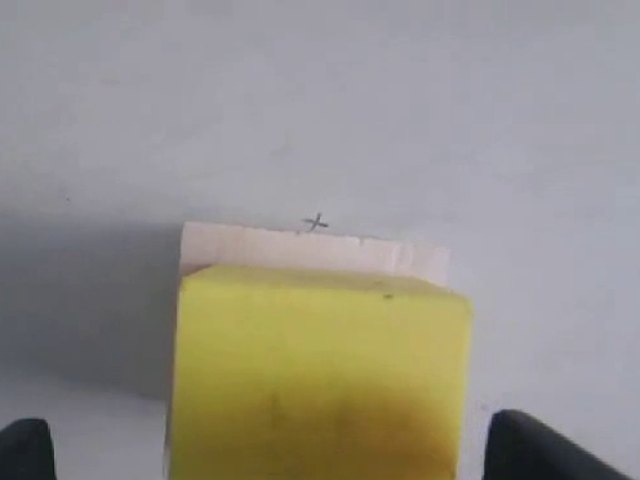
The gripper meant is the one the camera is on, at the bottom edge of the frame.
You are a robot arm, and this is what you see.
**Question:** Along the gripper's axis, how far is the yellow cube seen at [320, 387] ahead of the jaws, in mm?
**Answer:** approx. 13 mm

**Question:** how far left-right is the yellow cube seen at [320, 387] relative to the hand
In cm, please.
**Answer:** right by 1.1 cm

